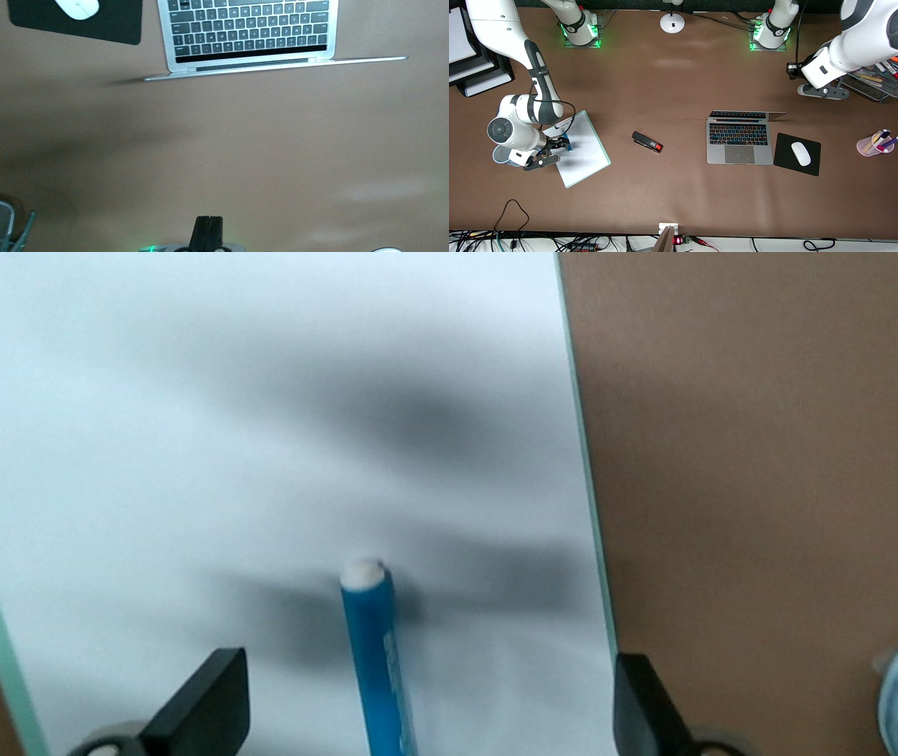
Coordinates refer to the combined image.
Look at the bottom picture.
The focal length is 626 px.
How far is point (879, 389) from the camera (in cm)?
21.4
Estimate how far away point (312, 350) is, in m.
0.205
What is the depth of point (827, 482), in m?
0.220
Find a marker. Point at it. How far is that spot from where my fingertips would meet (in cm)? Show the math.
Where the fingertips would meet: pixel (436, 669), depth: about 16.4 cm
Marker: pixel (382, 699), depth: about 21.6 cm
Ahead = object depth - fingertip depth = 21.6 - 16.4 = 5.2 cm
Right of the fingertips: about -2.2 cm
Down from the fingertips: about 3.0 cm
Total distance = sqrt(ahead^2 + right^2 + down^2) = sqrt(5.2^2 + (-2.2)^2 + 3.0^2) = 6.4 cm
